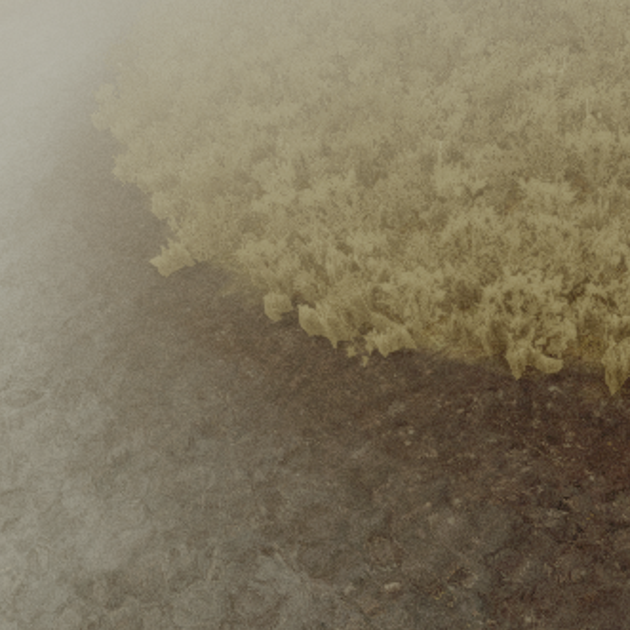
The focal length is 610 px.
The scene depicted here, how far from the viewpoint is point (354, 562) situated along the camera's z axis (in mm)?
4111

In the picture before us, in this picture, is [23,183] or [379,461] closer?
[379,461]

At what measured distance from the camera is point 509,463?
14.5 feet

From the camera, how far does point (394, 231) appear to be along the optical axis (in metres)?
6.75

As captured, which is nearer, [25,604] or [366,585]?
[366,585]

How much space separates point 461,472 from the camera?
4461 millimetres

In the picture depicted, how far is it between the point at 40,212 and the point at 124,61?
6.42m

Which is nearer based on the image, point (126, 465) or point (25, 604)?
point (25, 604)

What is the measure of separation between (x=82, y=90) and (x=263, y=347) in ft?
39.6

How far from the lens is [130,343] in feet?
22.3

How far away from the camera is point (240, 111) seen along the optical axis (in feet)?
30.5

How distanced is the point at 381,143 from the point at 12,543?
6.19m

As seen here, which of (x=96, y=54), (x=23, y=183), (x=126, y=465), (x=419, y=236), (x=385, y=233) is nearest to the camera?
(x=126, y=465)

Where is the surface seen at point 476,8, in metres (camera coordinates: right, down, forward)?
(2.45, -4.64, 10.41)

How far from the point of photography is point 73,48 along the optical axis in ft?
63.5

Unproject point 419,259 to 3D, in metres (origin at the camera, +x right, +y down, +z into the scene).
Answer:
(0.97, -0.48, 5.95)

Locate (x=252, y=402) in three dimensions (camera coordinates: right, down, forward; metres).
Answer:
(-0.59, 0.83, 5.58)

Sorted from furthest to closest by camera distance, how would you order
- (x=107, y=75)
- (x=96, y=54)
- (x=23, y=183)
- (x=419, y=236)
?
(x=96, y=54) > (x=107, y=75) > (x=23, y=183) > (x=419, y=236)

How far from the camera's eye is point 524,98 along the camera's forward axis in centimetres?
725

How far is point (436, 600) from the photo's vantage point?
378cm

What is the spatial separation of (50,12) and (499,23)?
22.1 m

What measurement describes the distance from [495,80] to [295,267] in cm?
350

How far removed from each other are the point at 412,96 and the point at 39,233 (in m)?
6.04
